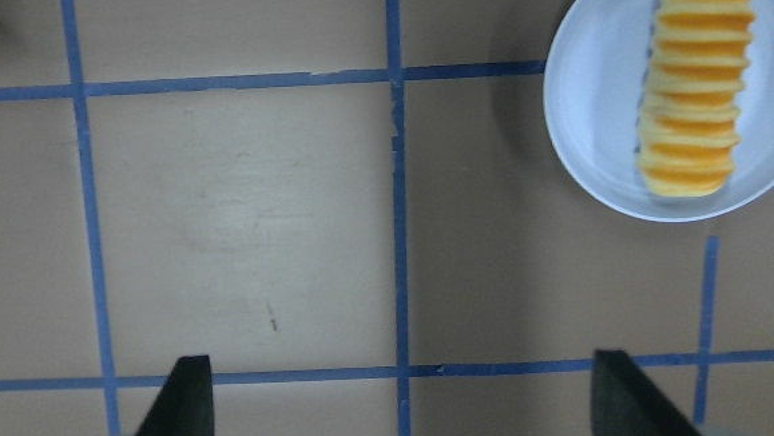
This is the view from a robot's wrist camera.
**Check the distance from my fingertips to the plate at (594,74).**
376 mm

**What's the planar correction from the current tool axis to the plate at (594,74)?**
175 mm right, 76 mm up

